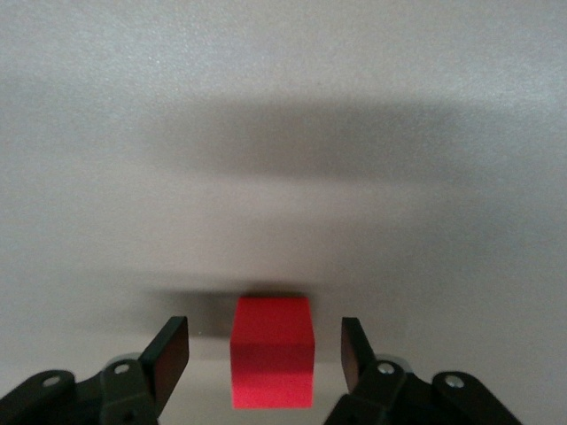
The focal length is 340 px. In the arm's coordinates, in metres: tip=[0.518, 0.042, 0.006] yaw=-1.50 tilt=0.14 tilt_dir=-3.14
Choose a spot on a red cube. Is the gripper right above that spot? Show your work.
Red cube: at (272, 354)
Going straight down, the gripper lands at: (264, 346)
Offset right in the picture ~ 0.005 m
Offset up in the picture ~ 0.015 m (as if seen from straight overhead; perspective puts the point's pixel below the landing spot)
Picture right, in the arm's axes = (cos(yaw), sin(yaw)) = (cos(-1.50), sin(-1.50)) = (0.071, -0.997)
Picture up, in the arm's axes = (-sin(yaw), cos(yaw)) = (0.997, 0.071)
Move = offset right * picture right + offset up * picture up = 0.005 * (0.071, -0.997) + 0.015 * (0.997, 0.071) = (0.015, -0.004) m
Target = tip + move = (0.518, 0.042) + (0.015, -0.004) = (0.533, 0.038) m
Distance to move = sqrt(0.015**2 + (-0.004)**2) = 0.016 m
Lined up (within 0.02 m)? 0.016 < 0.02, so yes
